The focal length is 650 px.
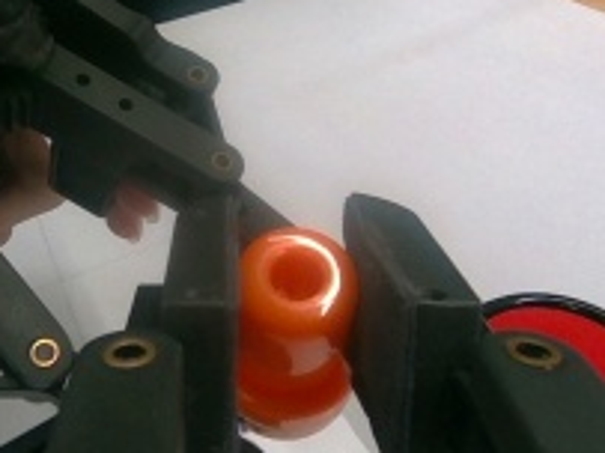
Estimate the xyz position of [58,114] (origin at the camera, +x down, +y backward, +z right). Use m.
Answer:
(-0.023, -0.130, -0.051)

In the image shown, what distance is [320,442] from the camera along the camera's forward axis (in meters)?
0.21

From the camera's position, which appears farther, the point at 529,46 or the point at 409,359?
the point at 529,46

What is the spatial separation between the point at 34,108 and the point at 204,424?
8.7 centimetres

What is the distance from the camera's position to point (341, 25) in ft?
1.52

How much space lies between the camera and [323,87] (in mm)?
396

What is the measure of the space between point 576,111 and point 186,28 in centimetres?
27.4

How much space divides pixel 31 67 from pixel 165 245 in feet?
0.57

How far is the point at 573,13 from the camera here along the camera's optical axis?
456mm

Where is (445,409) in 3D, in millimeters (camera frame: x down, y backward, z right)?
(21, -77, 16)

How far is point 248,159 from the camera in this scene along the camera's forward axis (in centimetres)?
34.1

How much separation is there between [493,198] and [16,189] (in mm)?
215

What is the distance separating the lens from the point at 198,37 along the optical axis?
0.46 metres

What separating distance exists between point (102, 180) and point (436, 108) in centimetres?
26.2

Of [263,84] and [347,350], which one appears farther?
[263,84]

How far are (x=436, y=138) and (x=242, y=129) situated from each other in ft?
0.34

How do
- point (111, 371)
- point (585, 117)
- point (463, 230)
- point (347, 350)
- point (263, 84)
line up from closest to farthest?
1. point (111, 371)
2. point (347, 350)
3. point (463, 230)
4. point (585, 117)
5. point (263, 84)

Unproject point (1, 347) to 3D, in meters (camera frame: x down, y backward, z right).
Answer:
(0.020, -0.104, -0.050)

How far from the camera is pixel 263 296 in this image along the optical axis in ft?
0.30

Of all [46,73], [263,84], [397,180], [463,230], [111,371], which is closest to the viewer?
[111,371]

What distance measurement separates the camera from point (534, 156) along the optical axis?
1.086 ft

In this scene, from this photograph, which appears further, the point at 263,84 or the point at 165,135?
the point at 263,84

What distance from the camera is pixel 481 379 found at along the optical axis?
0.07 meters
